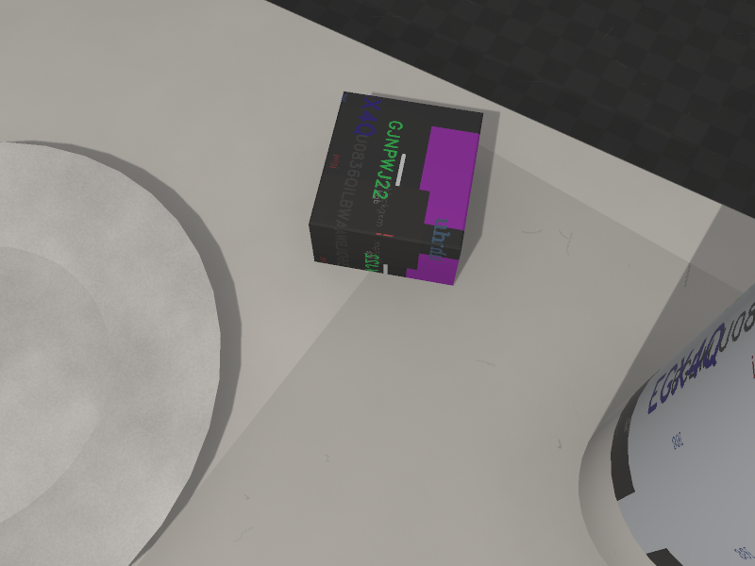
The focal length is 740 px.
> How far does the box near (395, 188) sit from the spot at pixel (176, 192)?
Around 10.0 cm.
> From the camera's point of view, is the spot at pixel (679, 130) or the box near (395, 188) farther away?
The spot at pixel (679, 130).
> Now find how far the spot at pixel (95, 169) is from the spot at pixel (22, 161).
Around 3.2 cm.
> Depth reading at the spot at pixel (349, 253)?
Around 28.9 cm.
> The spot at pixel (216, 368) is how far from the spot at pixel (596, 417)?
Around 14.1 cm.
